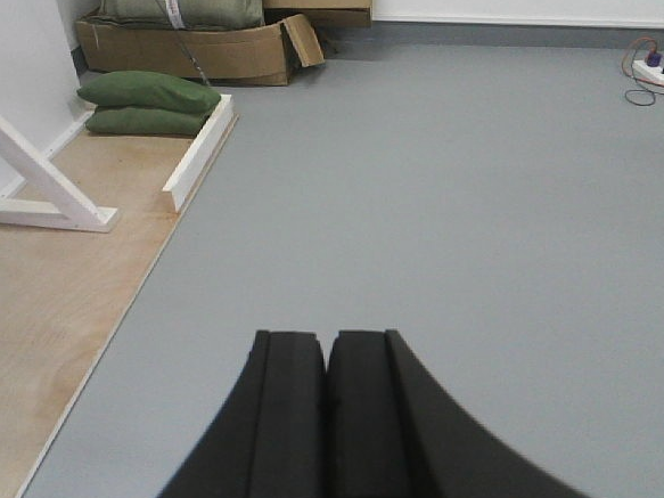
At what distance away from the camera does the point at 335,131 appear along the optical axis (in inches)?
81.69

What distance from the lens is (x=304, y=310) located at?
1.381 metres

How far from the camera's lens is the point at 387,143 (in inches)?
79.27

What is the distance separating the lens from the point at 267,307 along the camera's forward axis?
4.554 ft

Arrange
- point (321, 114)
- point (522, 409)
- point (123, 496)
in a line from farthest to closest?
1. point (321, 114)
2. point (522, 409)
3. point (123, 496)

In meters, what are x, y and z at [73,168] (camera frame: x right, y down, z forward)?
(-0.859, -0.270, 1.866)

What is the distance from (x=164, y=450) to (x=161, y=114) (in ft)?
4.137

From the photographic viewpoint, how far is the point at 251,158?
6.332 feet

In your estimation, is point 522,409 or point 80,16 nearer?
point 522,409

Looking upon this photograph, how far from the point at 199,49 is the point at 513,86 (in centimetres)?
131.9

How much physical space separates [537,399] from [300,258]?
2.210 feet

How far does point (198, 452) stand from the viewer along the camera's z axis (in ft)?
0.328

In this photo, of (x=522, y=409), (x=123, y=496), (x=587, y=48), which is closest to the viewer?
(x=123, y=496)

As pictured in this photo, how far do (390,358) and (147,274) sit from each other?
1429 millimetres

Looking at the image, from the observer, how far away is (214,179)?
1831 millimetres

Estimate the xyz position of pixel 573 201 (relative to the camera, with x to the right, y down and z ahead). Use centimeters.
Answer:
(73.4, -14.7, 172.6)

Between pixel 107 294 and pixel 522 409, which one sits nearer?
pixel 522 409

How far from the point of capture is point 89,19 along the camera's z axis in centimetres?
231.7

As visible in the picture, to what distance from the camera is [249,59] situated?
7.540 feet

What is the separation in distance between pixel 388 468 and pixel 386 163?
1842 mm

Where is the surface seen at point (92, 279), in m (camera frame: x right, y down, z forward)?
(-0.612, 0.078, 1.450)

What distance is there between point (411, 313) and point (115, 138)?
129.2 centimetres

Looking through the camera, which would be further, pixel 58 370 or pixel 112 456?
pixel 58 370
